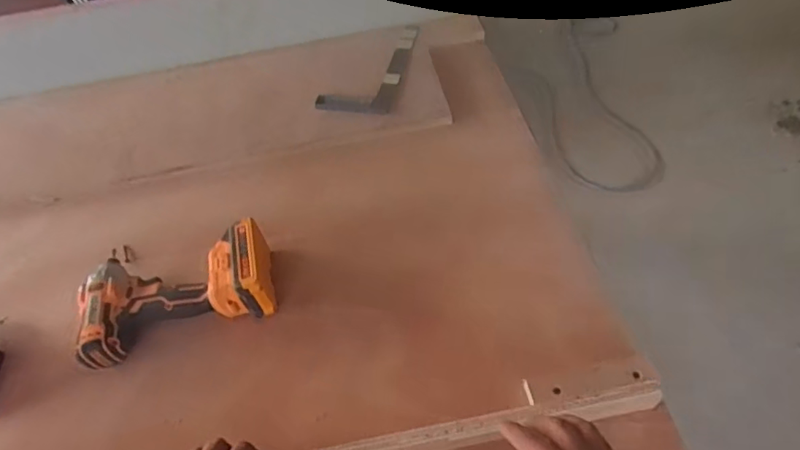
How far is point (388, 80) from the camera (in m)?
0.967
